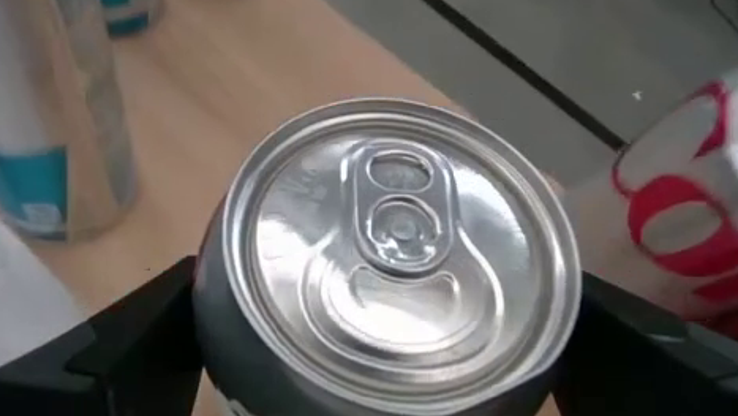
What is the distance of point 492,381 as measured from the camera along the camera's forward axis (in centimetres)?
7.4

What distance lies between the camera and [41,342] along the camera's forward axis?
30.8 cm

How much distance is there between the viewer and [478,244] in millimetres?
84

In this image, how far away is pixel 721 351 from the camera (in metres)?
0.07

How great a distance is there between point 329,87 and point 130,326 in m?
0.20

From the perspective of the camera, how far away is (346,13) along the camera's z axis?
170.2 cm

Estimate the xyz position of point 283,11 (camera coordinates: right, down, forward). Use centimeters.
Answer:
(-4.7, -10.7, 27.6)

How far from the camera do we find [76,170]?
15.3cm

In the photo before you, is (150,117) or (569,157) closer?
(150,117)

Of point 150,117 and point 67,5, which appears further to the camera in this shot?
point 150,117

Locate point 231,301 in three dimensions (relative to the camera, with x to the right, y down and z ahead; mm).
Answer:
(-20, 14, 74)

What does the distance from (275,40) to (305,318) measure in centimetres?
22.2

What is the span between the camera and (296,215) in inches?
3.18

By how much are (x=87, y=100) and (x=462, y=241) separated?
0.11 metres

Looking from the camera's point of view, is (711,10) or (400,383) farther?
(711,10)

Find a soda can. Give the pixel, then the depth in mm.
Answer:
[236, 389], 79 mm

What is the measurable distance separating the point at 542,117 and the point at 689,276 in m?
1.66

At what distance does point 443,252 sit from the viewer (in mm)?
80
